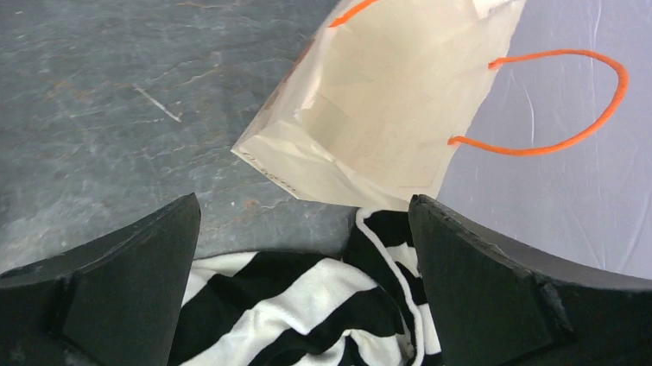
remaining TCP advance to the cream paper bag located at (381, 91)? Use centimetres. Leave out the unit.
11.2
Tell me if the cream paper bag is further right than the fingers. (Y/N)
Y
